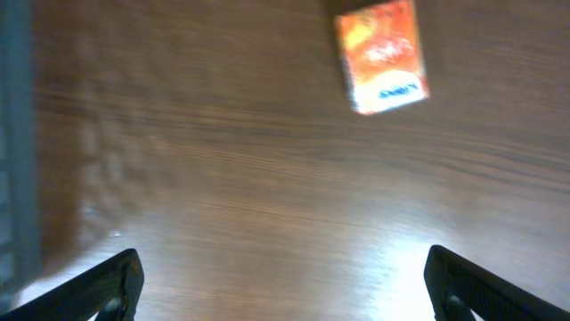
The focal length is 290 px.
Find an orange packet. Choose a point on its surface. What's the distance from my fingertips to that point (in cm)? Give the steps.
Where the fingertips would meet: at (283, 264), depth ≈ 9.5 cm
Orange packet: at (380, 50), depth ≈ 21.3 cm
Ahead = object depth - fingertip depth = 21.3 - 9.5 = 11.8 cm
Right of the fingertips ≈ 7.1 cm
Down from the fingertips ≈ -11.6 cm
Distance = √(ahead² + right² + down²) = √(11.8² + 7.1² + (-11.6)²) = 18.0 cm
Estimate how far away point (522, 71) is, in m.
0.244
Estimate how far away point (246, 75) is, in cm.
24.7
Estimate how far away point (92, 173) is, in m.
0.273
